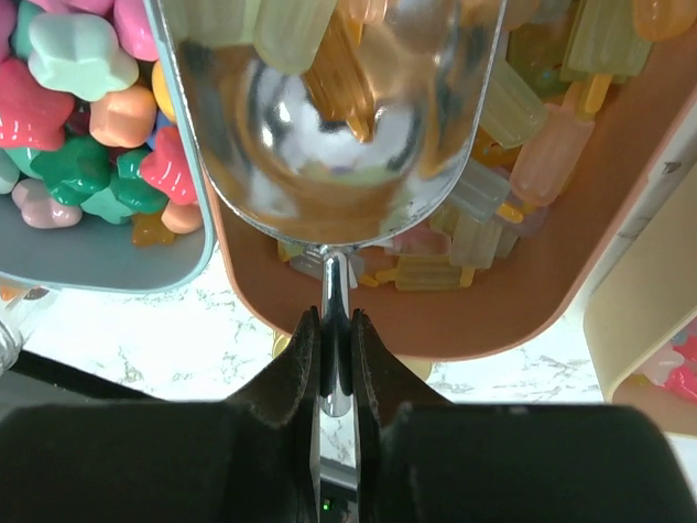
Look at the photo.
Which is farther out, the spot at pixel (149, 363) or the seemingly empty scoop at (325, 130)?
=> spot at pixel (149, 363)
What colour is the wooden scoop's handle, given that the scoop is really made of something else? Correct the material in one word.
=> Metal
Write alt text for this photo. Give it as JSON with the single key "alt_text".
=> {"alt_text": "A black gripper holds a shiny metal scoop over a bin of translucent popsicle-shaped pieces, beside a bin of colourful star-shaped pieces."}
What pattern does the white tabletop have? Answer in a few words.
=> Grey marble-like veining
